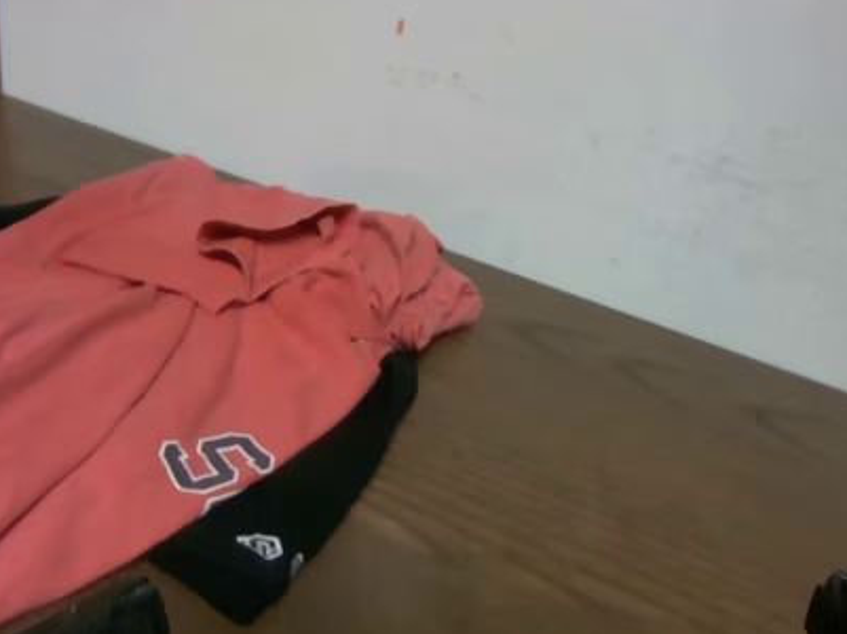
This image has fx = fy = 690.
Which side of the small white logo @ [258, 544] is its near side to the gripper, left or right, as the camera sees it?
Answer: right
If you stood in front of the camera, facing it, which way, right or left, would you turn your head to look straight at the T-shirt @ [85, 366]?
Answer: right
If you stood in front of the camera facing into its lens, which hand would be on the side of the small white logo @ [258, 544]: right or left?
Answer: right
